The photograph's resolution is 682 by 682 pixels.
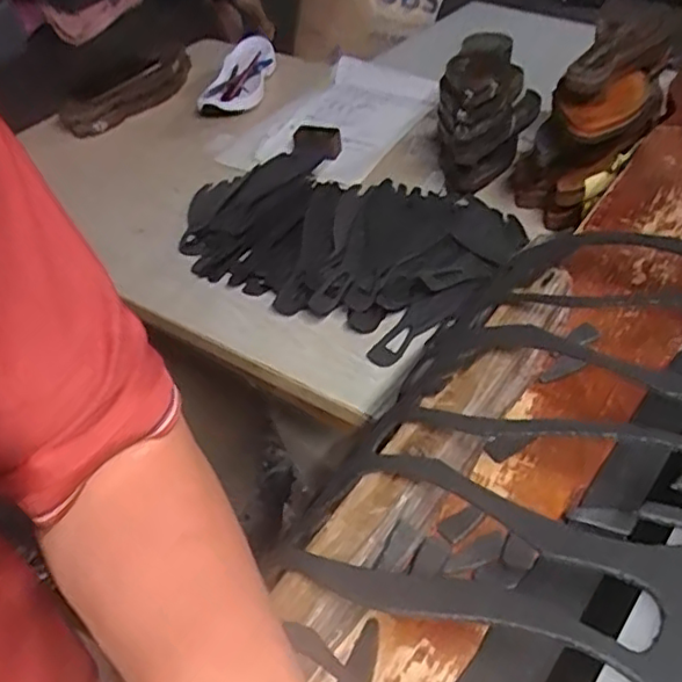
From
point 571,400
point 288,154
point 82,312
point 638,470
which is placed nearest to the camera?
point 82,312

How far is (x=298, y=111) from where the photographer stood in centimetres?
114.6

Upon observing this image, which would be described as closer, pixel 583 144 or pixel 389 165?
pixel 583 144

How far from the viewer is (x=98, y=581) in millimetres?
304

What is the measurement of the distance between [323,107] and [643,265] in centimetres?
80.5

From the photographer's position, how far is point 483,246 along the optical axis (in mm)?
844

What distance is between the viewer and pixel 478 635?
0.352m

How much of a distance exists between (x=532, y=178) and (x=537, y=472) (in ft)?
1.878

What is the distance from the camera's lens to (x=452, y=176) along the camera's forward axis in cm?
99.1

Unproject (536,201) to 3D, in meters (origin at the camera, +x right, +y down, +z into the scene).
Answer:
(0.254, -0.181, 0.926)

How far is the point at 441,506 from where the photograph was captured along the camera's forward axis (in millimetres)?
407

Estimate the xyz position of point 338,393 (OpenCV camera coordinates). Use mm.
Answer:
(-3, 54, 728)

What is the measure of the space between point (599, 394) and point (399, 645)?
206 millimetres

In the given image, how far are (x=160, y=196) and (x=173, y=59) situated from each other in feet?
1.175

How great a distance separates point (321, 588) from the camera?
14.18 inches

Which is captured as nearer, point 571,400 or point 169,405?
point 169,405

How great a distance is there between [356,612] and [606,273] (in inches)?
13.41

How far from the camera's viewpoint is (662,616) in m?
0.298

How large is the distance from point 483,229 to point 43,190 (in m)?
0.658

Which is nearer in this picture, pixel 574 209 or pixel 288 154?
pixel 574 209

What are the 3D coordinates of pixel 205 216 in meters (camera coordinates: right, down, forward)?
(-0.179, -0.165, 0.944)

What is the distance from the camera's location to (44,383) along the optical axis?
28.8 centimetres

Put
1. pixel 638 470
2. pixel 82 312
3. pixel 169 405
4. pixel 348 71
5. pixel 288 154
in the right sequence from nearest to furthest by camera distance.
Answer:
pixel 82 312 < pixel 169 405 < pixel 638 470 < pixel 288 154 < pixel 348 71
